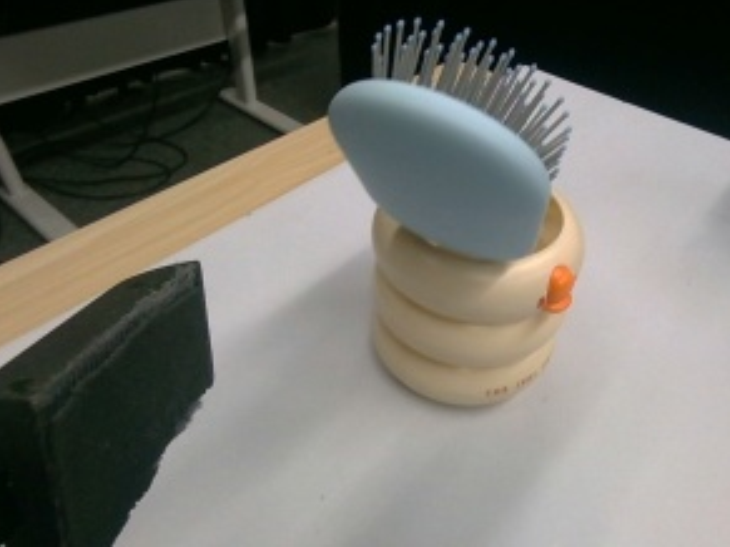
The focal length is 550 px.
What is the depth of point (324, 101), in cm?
194.1
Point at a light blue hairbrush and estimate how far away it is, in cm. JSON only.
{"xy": [450, 134], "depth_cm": 13.5}
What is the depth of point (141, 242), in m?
0.396
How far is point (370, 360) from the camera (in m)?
0.307
